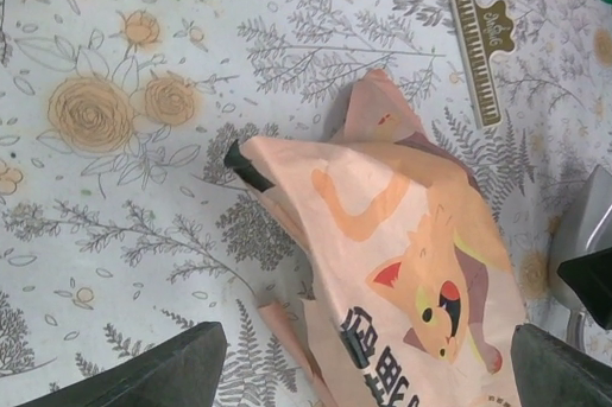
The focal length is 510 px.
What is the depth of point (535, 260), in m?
0.47
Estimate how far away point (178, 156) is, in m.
0.29
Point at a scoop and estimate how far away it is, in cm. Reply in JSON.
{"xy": [592, 227], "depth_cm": 45.3}
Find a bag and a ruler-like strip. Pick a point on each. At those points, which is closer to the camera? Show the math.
Bag: at (412, 315), depth: about 27.2 cm
Ruler-like strip: at (483, 24), depth: about 40.7 cm
Depths: 27.2 < 40.7
Answer: bag
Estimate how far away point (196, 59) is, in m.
0.29
